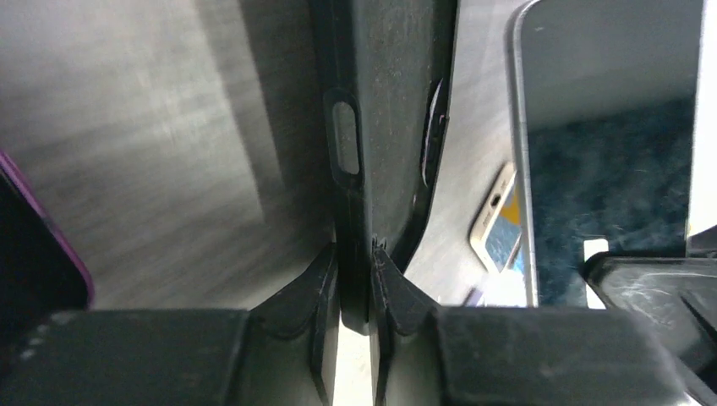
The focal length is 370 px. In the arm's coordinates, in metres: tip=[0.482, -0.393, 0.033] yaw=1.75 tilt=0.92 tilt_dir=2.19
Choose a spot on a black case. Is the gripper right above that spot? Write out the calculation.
Black case: pixel (384, 40)
Spot straight below the gripper: (341, 244)
Offset right in the image: about 0.005 m
Offset up in the image: about 0.078 m
Image right, in the arm's axes = (cos(yaw), sin(yaw)) = (cos(1.75), sin(1.75)) = (-0.178, 0.984)
Image up, in the arm's axes = (-sin(yaw), cos(yaw)) = (-0.984, -0.178)
Move = offset right * image right + offset up * image up = 0.005 * (-0.178, 0.984) + 0.078 * (-0.984, -0.178) = (-0.078, -0.009) m
Goal = tip + move = (0.482, -0.393) + (-0.078, -0.009) = (0.404, -0.402) m
Length of the move = sqrt((-0.078)^2 + (-0.009)^2) = 0.079 m
Lined up (within 0.02 m)? 0.079 >= 0.02, so no
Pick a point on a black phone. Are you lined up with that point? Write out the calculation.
Black phone: pixel (604, 55)
Spot straight below the gripper: (341, 244)
Offset right in the image: about 0.066 m
Offset up in the image: about 0.072 m
Image right, in the arm's axes = (cos(yaw), sin(yaw)) = (cos(1.75), sin(1.75)) = (-0.178, 0.984)
Image up, in the arm's axes = (-sin(yaw), cos(yaw)) = (-0.984, -0.178)
Move = offset right * image right + offset up * image up = 0.066 * (-0.178, 0.984) + 0.072 * (-0.984, -0.178) = (-0.083, 0.052) m
Goal = tip + move = (0.482, -0.393) + (-0.083, 0.052) = (0.399, -0.341) m
Length of the move = sqrt((-0.083)^2 + 0.052^2) = 0.098 m
Lined up (within 0.02 m)? 0.098 >= 0.02, so no
